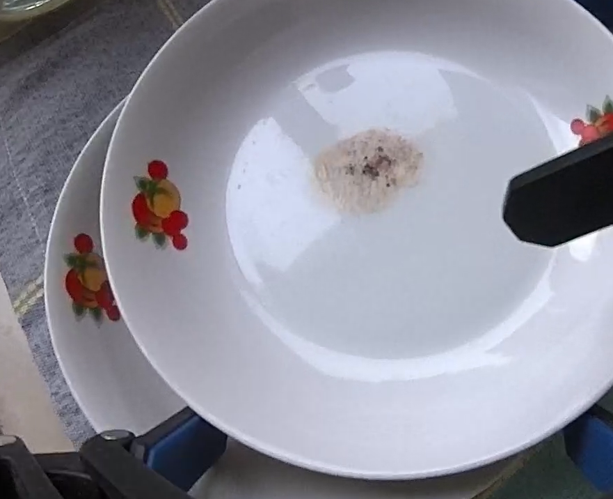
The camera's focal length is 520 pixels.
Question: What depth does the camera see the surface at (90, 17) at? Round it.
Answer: 24 cm.

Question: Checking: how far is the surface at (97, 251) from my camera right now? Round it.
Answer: 16 cm.

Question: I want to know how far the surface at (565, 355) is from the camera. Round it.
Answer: 12 cm.

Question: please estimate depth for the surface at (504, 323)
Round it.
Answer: 14 cm.

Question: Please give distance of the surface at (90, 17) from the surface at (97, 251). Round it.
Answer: 15 cm.

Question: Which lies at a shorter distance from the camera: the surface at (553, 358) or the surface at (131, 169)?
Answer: The surface at (553, 358).

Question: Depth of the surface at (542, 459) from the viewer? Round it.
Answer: 15 cm.

